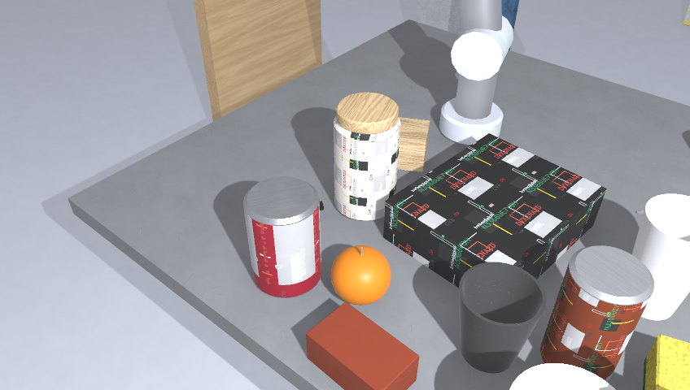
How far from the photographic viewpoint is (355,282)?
57.1 cm

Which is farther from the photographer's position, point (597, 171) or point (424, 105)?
point (424, 105)

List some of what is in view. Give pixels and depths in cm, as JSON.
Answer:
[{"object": "block", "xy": [412, 144], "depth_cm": 76.1}]

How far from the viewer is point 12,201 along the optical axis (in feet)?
6.65

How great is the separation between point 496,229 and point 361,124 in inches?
7.06

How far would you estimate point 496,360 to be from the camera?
525 mm

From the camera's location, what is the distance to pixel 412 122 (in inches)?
31.04

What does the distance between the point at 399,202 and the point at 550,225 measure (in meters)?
0.16

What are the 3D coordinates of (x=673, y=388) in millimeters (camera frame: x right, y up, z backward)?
(272, -161, -486)

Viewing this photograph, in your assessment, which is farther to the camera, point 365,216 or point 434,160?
point 434,160

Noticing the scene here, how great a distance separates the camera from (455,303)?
0.61 meters

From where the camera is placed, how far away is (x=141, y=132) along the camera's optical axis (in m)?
2.37

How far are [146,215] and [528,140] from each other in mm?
535

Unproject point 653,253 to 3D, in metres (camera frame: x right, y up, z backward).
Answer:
(0.287, -0.054, -0.544)

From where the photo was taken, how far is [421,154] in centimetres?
76.8

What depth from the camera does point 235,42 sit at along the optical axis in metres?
2.03

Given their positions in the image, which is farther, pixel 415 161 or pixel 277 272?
pixel 415 161

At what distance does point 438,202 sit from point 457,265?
2.99 inches
